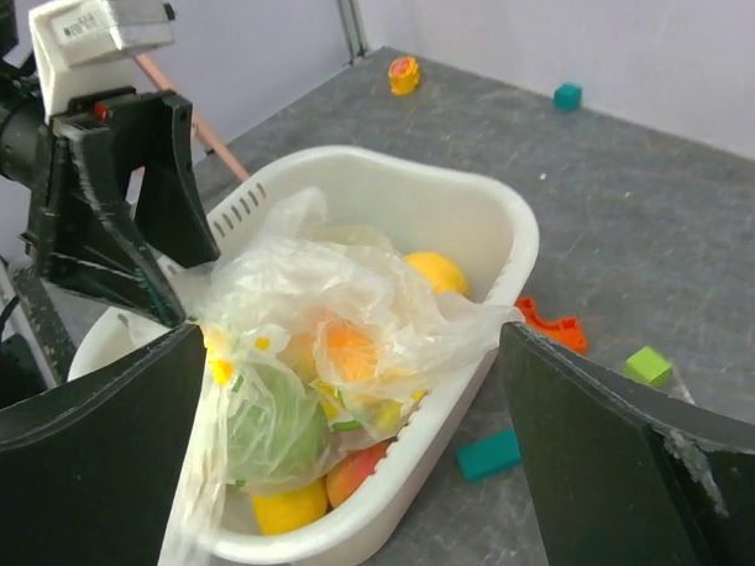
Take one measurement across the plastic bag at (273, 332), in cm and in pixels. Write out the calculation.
True span ≈ 15.4 cm
Endpoints: (221, 260), (357, 448)
Span in pixels = √((357 - 221)² + (448 - 260)²) = 232 px
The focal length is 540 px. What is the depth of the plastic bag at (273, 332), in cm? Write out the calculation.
Depth = focal length × true span / span in pixels = 540 × 15.4 / 232 = 35.8 cm
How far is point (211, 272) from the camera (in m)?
0.346
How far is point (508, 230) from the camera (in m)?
0.418
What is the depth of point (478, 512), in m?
0.412
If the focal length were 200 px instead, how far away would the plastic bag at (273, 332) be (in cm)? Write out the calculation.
Depth = focal length × true span / span in pixels = 200 × 15.4 / 232 = 13.3 cm
